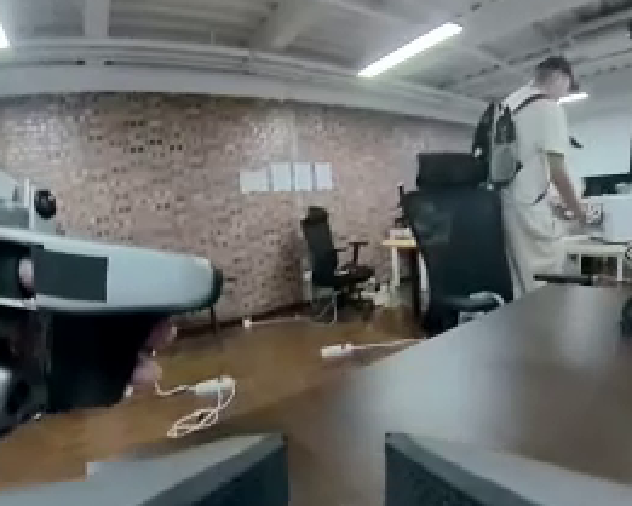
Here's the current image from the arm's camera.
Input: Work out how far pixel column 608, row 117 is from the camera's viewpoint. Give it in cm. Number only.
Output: 411.8
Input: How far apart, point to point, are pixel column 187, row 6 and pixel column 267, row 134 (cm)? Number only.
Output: 151.3
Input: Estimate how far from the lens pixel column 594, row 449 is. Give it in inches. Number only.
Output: 11.7
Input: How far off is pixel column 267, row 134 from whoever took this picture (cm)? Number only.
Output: 385.2
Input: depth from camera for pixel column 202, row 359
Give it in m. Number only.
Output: 2.896
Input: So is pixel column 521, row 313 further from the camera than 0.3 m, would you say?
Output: yes
